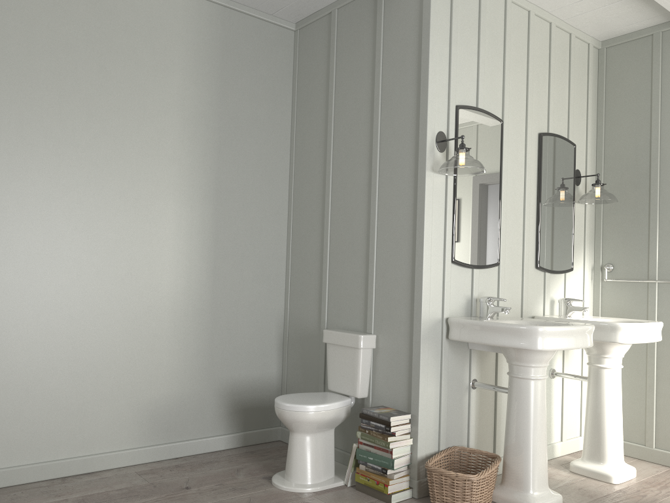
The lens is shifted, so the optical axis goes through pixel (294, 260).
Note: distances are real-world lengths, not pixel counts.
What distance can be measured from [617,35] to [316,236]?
8.11 feet

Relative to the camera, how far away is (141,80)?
3.26 m

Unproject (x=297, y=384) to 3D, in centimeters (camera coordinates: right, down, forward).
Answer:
(2, 80, 371)

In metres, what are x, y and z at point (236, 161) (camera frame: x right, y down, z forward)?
(-0.36, -0.62, 3.63)

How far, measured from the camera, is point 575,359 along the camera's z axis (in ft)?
12.5

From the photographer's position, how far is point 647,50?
377 centimetres

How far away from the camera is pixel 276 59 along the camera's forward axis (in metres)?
3.81

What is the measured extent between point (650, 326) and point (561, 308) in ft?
1.65

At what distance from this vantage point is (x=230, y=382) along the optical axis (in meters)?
3.60

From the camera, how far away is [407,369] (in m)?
2.97

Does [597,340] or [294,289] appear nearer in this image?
[597,340]

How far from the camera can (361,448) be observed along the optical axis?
2.95 metres

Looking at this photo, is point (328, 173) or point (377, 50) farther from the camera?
point (328, 173)

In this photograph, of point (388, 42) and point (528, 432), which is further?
point (388, 42)

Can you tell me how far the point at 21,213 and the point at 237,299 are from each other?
134cm

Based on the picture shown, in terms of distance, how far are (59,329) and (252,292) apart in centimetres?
119

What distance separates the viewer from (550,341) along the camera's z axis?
262 cm

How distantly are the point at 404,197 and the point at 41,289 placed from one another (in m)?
1.93

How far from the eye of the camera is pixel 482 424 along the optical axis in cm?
321

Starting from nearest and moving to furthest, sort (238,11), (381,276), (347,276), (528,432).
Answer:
1. (528,432)
2. (381,276)
3. (347,276)
4. (238,11)

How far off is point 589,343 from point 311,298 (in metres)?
1.56

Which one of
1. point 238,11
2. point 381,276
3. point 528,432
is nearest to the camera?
point 528,432

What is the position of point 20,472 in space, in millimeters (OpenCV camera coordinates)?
(-1357, 1048, 2862)
